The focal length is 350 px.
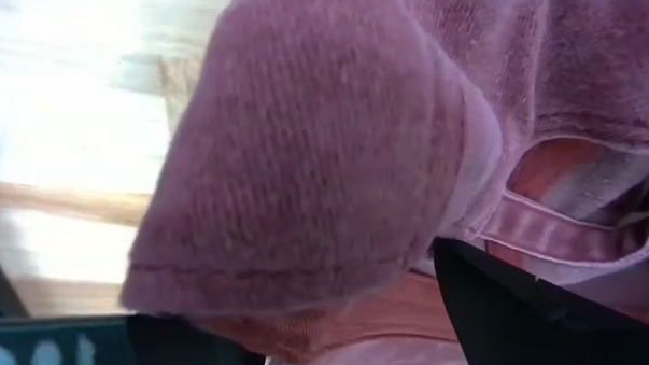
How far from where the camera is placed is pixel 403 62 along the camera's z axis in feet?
0.230

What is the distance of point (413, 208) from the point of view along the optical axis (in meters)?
0.081

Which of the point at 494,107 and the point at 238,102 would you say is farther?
the point at 494,107

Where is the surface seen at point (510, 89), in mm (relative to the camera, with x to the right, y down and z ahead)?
(51, -25, 94)

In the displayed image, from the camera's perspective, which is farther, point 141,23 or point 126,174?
point 126,174

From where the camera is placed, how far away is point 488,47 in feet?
0.288

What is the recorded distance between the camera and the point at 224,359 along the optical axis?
0.062m

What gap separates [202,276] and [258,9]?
0.052 metres

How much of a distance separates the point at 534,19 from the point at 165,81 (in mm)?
95

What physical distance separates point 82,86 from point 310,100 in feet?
0.222

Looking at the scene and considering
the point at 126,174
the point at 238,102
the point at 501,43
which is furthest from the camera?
the point at 126,174

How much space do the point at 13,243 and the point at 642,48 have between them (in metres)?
0.201

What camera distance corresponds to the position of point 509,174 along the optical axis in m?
0.109

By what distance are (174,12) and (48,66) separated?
0.037 metres

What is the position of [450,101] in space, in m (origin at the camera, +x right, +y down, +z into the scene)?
(0.028, -0.018, 0.078)

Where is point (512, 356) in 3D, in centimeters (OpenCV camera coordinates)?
(3.8, 3.5, 6.8)

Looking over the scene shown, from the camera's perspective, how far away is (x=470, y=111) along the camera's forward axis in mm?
82

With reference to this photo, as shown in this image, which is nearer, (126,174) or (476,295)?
(476,295)

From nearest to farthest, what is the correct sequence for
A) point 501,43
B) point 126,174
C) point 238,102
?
point 238,102, point 501,43, point 126,174

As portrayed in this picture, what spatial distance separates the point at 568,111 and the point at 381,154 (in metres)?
0.066

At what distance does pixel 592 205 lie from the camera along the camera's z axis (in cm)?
11.5

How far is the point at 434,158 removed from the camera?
79 mm

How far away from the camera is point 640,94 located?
0.304ft
